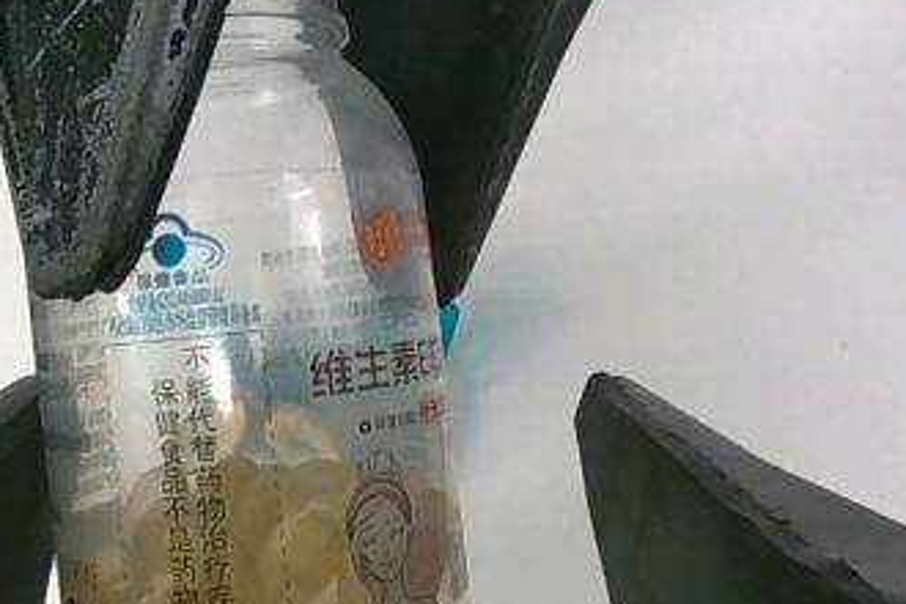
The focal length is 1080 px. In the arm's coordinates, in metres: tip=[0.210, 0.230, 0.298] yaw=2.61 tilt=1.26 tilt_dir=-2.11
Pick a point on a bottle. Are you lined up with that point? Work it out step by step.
Bottle: pixel (245, 407)
Spot straight below the gripper: (325, 399)
Error right in the picture ≈ -0.008 m
Error up in the picture ≈ -0.010 m
Picture right, in the arm's axes = (cos(yaw), sin(yaw)) = (cos(2.61), sin(2.61)) = (-0.862, 0.507)
Picture up, in the arm's axes = (-sin(yaw), cos(yaw)) = (-0.507, -0.862)
Move = error right * picture right + error up * picture up = -0.008 * (-0.862, 0.507) + (-0.010) * (-0.507, -0.862) = (0.012, 0.005) m
Goal = tip + move = (0.210, 0.230) + (0.012, 0.005) = (0.222, 0.235) m
Length of the move = sqrt(0.012^2 + 0.005^2) = 0.013 m
Lined up (within 0.02 m)? 0.013 < 0.02, so yes
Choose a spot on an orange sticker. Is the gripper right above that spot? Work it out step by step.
Orange sticker: pixel (380, 229)
Spot straight below the gripper: (325, 399)
Error right in the picture ≈ 0.007 m
Error up in the picture ≈ 0.012 m
Picture right, in the arm's axes = (cos(yaw), sin(yaw)) = (cos(2.61), sin(2.61)) = (-0.862, 0.507)
Picture up, in the arm's axes = (-sin(yaw), cos(yaw)) = (-0.507, -0.862)
Move = error right * picture right + error up * picture up = 0.007 * (-0.862, 0.507) + 0.012 * (-0.507, -0.862) = (-0.012, -0.007) m
Goal = tip + move = (0.210, 0.230) + (-0.012, -0.007) = (0.198, 0.223) m
Length of the move = sqrt((-0.012)^2 + (-0.007)^2) = 0.014 m
Lined up (within 0.02 m)? 0.014 < 0.02, so yes
